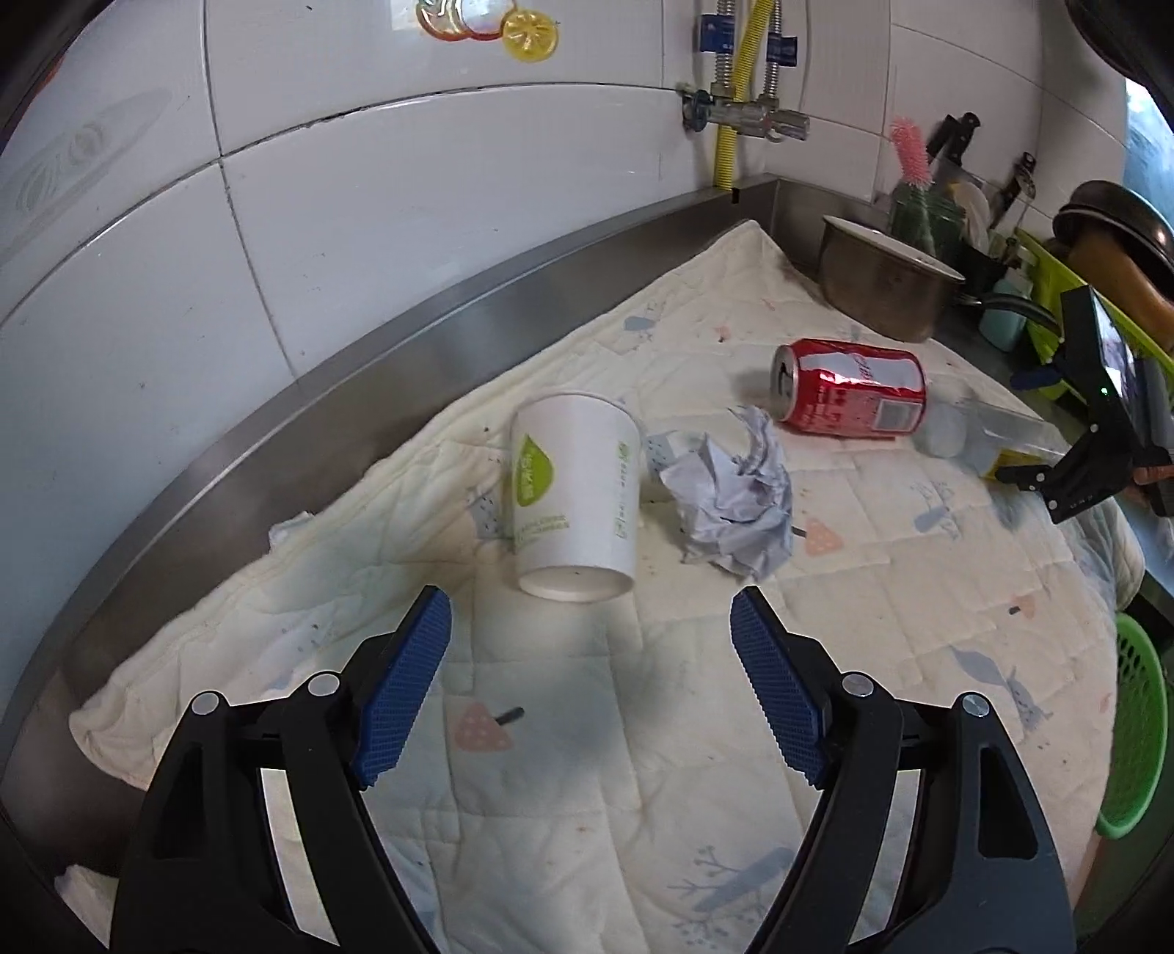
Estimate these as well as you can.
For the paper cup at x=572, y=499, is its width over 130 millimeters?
nope
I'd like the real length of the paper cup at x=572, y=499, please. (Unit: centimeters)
About 10.1 centimeters.
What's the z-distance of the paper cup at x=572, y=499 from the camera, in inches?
Close to 7.4 inches.
